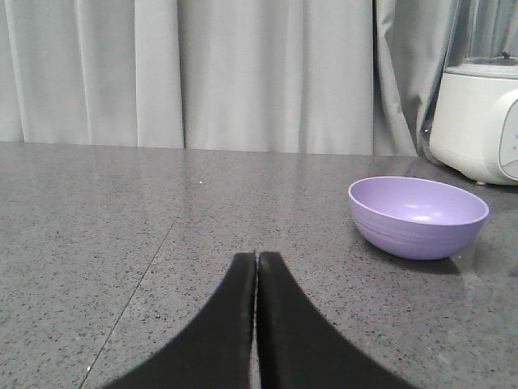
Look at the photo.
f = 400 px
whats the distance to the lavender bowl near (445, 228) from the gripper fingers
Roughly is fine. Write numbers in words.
Twenty-nine centimetres
